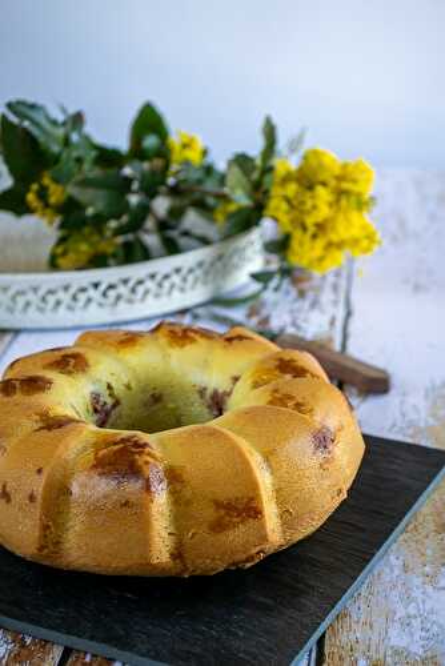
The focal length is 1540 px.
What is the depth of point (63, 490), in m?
0.83
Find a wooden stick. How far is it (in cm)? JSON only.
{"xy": [340, 365], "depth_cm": 109.4}
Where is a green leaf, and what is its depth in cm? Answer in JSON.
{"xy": [100, 200], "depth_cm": 119.1}
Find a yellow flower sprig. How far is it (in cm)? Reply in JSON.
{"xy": [323, 209], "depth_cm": 117.2}
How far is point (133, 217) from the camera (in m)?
1.21
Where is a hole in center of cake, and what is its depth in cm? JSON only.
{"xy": [155, 405], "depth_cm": 94.8}
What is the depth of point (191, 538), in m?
0.82
